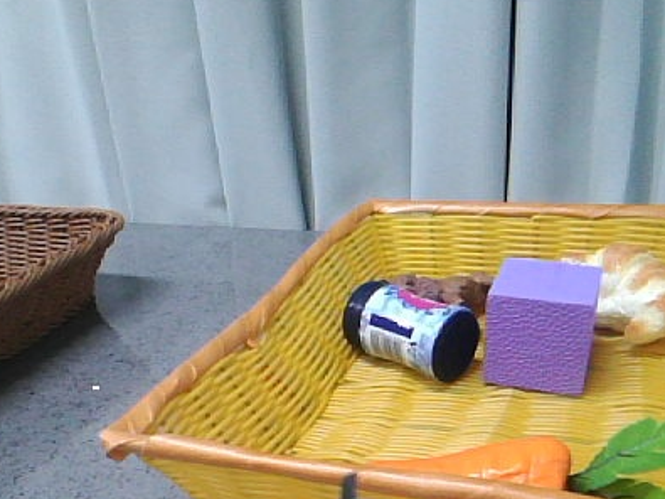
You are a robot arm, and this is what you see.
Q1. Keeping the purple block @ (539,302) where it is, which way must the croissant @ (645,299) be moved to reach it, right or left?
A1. left

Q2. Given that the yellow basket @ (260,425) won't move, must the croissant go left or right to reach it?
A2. left

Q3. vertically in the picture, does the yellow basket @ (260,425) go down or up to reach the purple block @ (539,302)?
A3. up

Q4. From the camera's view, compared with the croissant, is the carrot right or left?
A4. left

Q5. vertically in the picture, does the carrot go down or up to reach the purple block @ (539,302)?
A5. up

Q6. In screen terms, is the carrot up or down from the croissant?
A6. down

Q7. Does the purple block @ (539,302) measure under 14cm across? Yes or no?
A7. yes

